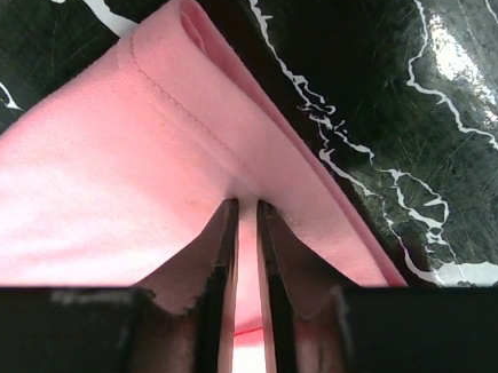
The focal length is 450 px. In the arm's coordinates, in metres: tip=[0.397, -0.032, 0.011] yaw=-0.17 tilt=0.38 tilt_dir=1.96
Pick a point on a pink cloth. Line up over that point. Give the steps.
Pink cloth: pixel (113, 172)
Spot straight below the gripper: (246, 212)
Error right in the image ≈ -0.044 m
Error up in the image ≈ 0.013 m
Image right, in the arm's axes = (cos(yaw), sin(yaw)) = (cos(-0.17), sin(-0.17)) = (0.986, -0.169)
Image up, in the arm's axes = (-sin(yaw), cos(yaw)) = (0.169, 0.986)
Move = error right × image right + error up × image up = -0.044 × (0.986, -0.169) + 0.013 × (0.169, 0.986) = (-0.041, 0.020) m
Goal = tip + move = (0.397, -0.032) + (-0.041, 0.020) = (0.356, -0.012) m
Length of the move = √((-0.041)² + 0.020²) = 0.046 m
Lined up before the move (within 0.02 m)? 0.046 ≥ 0.02, so no
